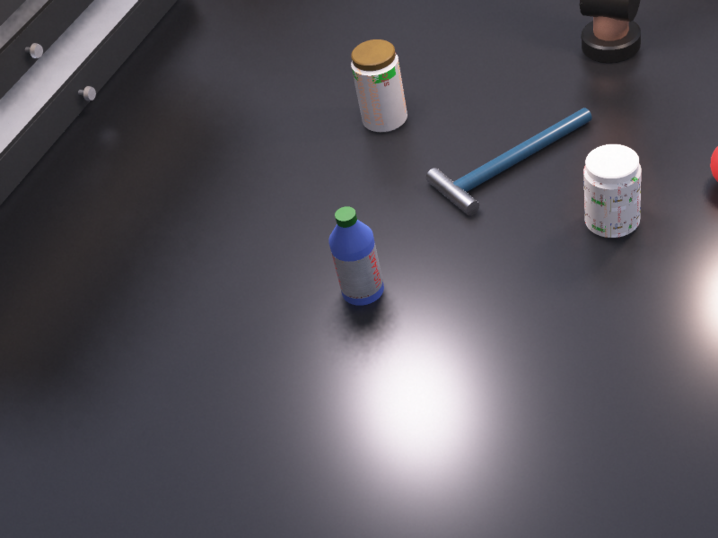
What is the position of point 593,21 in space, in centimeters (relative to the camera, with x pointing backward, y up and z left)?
(-197.2, 44.1, -41.8)

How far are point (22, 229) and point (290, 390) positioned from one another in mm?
643

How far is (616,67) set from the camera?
1.96m

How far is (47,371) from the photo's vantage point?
65.68 inches

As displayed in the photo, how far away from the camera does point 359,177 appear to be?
1.87 metres

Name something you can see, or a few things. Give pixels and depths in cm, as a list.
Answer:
- hammer (502, 163): 180.0 cm

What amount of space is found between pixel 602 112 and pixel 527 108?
12.9 cm

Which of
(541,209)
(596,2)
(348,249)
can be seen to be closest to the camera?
(348,249)

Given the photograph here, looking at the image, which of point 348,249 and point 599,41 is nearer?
point 348,249

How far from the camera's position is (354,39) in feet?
7.09

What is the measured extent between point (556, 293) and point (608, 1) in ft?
1.93

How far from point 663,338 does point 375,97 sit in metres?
0.66

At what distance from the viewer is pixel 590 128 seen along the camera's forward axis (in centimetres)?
185.8

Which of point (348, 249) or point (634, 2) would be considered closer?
point (348, 249)

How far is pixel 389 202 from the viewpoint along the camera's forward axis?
181.0 cm

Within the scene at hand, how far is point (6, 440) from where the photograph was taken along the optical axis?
1.59 meters

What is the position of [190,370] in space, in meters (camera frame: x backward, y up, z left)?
(-1.622, -0.149, 0.247)

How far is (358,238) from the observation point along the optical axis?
5.181 ft
